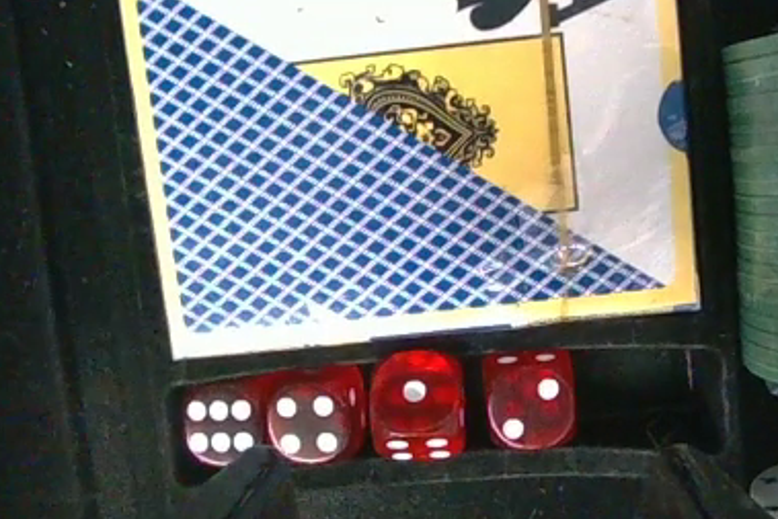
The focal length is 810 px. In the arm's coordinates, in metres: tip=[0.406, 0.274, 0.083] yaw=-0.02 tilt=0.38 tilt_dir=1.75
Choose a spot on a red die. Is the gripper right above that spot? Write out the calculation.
Red die: pixel (419, 403)
Spot straight below the gripper: (492, 365)
Offset right in the image ≈ -0.012 m
Offset up in the image ≈ -0.005 m
Image right, in the arm's axes = (cos(yaw), sin(yaw)) = (cos(-0.02), sin(-0.02)) = (1.000, -0.020)
Image up, in the arm's axes = (-sin(yaw), cos(yaw)) = (0.020, 1.000)
Move = offset right × image right + offset up × image up = -0.012 × (1.000, -0.020) + (-0.005) × (0.020, 1.000) = (-0.012, -0.005) m
Goal = tip + move = (0.406, 0.274) + (-0.012, -0.005) = (0.394, 0.269) m
Distance to move = √((-0.012)² + (-0.005)²) = 0.013 m
Lined up (within 0.02 m)? 0.013 < 0.02, so yes
